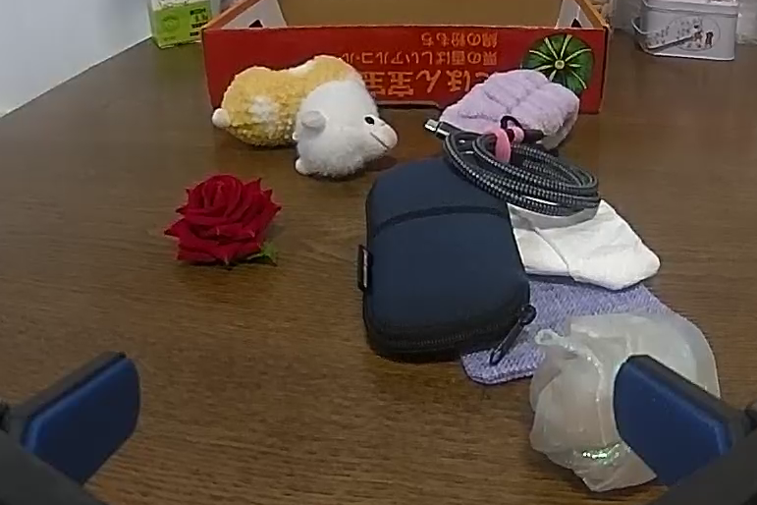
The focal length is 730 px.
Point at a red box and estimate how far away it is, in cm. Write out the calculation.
Position in the image: (423, 43)
Edge pixels: (202, 40), (606, 48)
Size in the image = sqrt((606 - 202)^2 + (48 - 40)^2) = 404 px
Physical size ≈ 32.3 cm
Distance from the camera = focal length * physical size / size in the image = 730 * 32.3 / 404 = 58.4 cm
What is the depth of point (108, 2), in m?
1.03
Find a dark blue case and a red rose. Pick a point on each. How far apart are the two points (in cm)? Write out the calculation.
Dark blue case: pixel (445, 283), depth ≈ 30.3 cm
Red rose: pixel (227, 216), depth ≈ 37.1 cm
Offset across the image ≈ 10.9 cm
Depth offset = 37.1 - 30.3 = 6.8 cm
Distance = sqrt(offset across the image^2 + depth offset^2) = sqrt(10.9^2 + 6.8^2) = 12.8 cm
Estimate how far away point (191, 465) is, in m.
0.25
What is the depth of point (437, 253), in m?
0.32
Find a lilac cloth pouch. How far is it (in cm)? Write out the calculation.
Position in the image: (526, 96)
Edge pixels: (465, 94), (576, 115)
Size in the image = sqrt((576 - 465)^2 + (115 - 94)^2) = 113 px
Physical size ≈ 7.7 cm
Distance from the camera = focal length * physical size / size in the image = 730 * 7.7 / 113 = 49.7 cm
